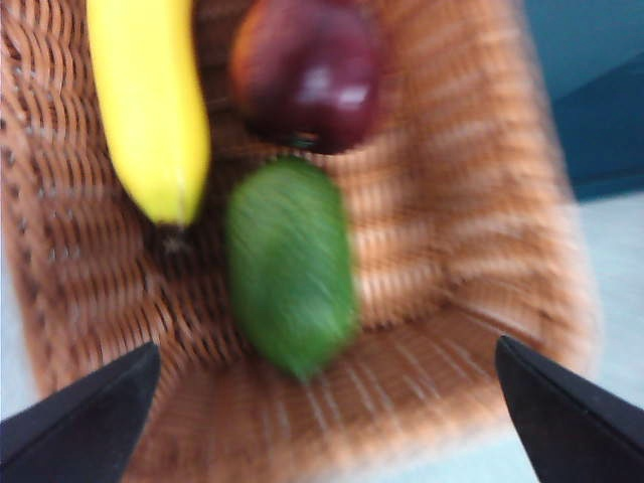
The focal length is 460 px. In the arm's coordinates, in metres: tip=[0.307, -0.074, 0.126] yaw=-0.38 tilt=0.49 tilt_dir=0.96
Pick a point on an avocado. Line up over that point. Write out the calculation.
Avocado: pixel (291, 266)
Where the gripper would land: (318, 338)
Offset right in the picture ≈ -0.009 m
Offset up in the picture ≈ 0.026 m
Picture right, in the arm's axes = (cos(yaw), sin(yaw)) = (cos(-0.38), sin(-0.38)) = (0.929, -0.371)
Picture up, in the arm's axes = (-sin(yaw), cos(yaw)) = (0.371, 0.929)
Move = offset right * picture right + offset up * picture up = -0.009 * (0.929, -0.371) + 0.026 * (0.371, 0.929) = (0.001, 0.027) m
New position = tip + move = (0.307, -0.074) + (0.001, 0.027) = (0.308, -0.047) m
Length of the move = sqrt(0.001^2 + 0.027^2) = 0.027 m
Lined up to begin with (within 0.02 m)? 0.027 >= 0.02, so no
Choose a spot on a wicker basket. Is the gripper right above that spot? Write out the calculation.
Wicker basket: pixel (453, 202)
Where the gripper would land: (318, 338)
Offset right in the picture ≈ 0.064 m
Offset up in the picture ≈ 0.057 m
Picture right, in the arm's axes = (cos(yaw), sin(yaw)) = (cos(-0.38), sin(-0.38)) = (0.929, -0.371)
Picture up, in the arm's axes = (-sin(yaw), cos(yaw)) = (0.371, 0.929)
Move = offset right * picture right + offset up * picture up = 0.064 * (0.929, -0.371) + 0.057 * (0.371, 0.929) = (0.081, 0.029) m
New position = tip + move = (0.307, -0.074) + (0.081, 0.029) = (0.388, -0.045) m
Length of the move = sqrt(0.081^2 + 0.029^2) = 0.086 m
Lined up (within 0.02 m)? 0.086 >= 0.02, so no
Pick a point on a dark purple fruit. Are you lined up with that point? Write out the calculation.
Dark purple fruit: pixel (307, 70)
Where the gripper would land: (318, 338)
Offset right in the picture ≈ -0.005 m
Offset up in the picture ≈ 0.095 m
Picture right, in the arm's axes = (cos(yaw), sin(yaw)) = (cos(-0.38), sin(-0.38)) = (0.929, -0.371)
Picture up, in the arm's axes = (-sin(yaw), cos(yaw)) = (0.371, 0.929)
Move = offset right * picture right + offset up * picture up = -0.005 * (0.929, -0.371) + 0.095 * (0.371, 0.929) = (0.031, 0.090) m
New position = tip + move = (0.307, -0.074) + (0.031, 0.090) = (0.338, 0.016) m
Length of the move = sqrt(0.031^2 + 0.090^2) = 0.095 m
Lined up (within 0.02 m)? 0.095 >= 0.02, so no
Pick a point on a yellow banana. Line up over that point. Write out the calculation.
Yellow banana: pixel (151, 102)
Where the gripper would land: (318, 338)
Offset right in the picture ≈ -0.062 m
Offset up in the picture ≈ 0.088 m
Picture right, in the arm's axes = (cos(yaw), sin(yaw)) = (cos(-0.38), sin(-0.38)) = (0.929, -0.371)
Picture up, in the arm's axes = (-sin(yaw), cos(yaw)) = (0.371, 0.929)
Move = offset right * picture right + offset up * picture up = -0.062 * (0.929, -0.371) + 0.088 * (0.371, 0.929) = (-0.025, 0.105) m
New position = tip + move = (0.307, -0.074) + (-0.025, 0.105) = (0.282, 0.031) m
Length of the move = sqrt((-0.025)^2 + 0.105^2) = 0.108 m
Lined up to begin with (within 0.02 m)? 0.108 >= 0.02, so no
